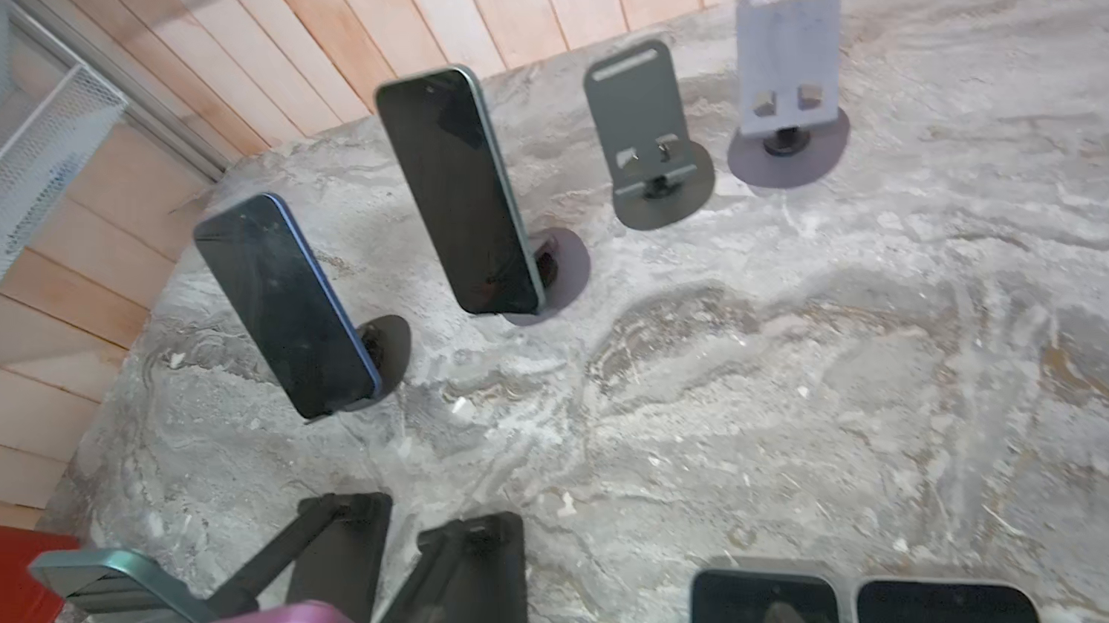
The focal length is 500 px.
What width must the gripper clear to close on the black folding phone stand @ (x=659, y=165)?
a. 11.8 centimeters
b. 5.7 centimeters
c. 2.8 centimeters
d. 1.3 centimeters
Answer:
b
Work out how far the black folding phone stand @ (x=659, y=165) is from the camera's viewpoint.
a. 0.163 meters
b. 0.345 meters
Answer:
b
